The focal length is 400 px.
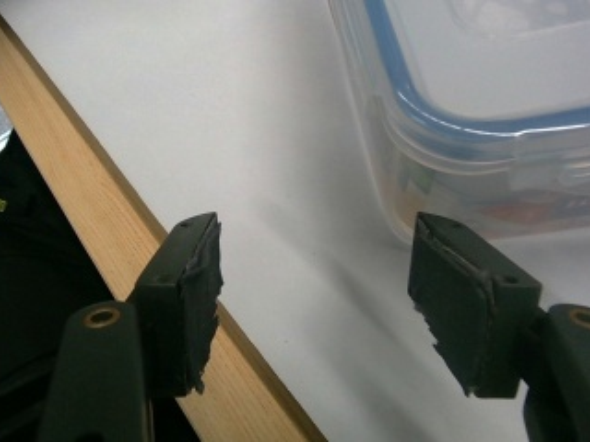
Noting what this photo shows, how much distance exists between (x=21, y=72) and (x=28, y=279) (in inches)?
5.57

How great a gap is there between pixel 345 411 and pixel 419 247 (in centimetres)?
6.4

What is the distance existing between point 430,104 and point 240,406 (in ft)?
0.364

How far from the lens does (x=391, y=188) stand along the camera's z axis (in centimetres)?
15.4

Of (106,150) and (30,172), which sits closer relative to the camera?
(106,150)

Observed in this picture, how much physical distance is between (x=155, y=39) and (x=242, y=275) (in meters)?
0.150

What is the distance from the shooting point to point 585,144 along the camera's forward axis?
8.1 centimetres

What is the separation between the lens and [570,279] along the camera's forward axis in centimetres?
13.5

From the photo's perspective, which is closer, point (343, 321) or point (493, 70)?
point (343, 321)

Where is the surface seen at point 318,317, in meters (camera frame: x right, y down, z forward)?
(0.008, 0.034, 0.139)

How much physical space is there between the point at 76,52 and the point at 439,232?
226mm

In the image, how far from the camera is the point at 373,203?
0.513 feet

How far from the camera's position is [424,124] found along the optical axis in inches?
3.31

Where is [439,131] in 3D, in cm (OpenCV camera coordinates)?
(3.0, -1.8, 8.3)

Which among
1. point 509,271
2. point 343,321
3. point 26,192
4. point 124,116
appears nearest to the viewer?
point 509,271

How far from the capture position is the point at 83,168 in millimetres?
203

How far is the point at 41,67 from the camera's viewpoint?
220 mm

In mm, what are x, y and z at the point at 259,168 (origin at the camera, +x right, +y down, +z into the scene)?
(-15, -22, 170)

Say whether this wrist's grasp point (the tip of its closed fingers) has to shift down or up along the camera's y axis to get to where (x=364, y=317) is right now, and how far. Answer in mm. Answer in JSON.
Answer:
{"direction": "down", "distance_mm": 25}

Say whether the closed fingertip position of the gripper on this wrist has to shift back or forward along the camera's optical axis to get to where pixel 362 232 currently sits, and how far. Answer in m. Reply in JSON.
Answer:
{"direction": "forward", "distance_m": 0.039}

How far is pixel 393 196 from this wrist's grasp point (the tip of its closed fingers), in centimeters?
5.4

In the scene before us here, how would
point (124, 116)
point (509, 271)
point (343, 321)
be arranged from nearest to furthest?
1. point (509, 271)
2. point (343, 321)
3. point (124, 116)

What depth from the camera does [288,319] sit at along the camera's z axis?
0.140 meters

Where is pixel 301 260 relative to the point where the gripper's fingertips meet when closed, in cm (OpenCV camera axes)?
(-0.3, 0.6, 3.7)

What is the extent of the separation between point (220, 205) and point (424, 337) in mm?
92

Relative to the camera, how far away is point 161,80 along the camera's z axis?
20.2 cm

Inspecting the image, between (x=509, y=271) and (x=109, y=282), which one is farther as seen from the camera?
(x=109, y=282)
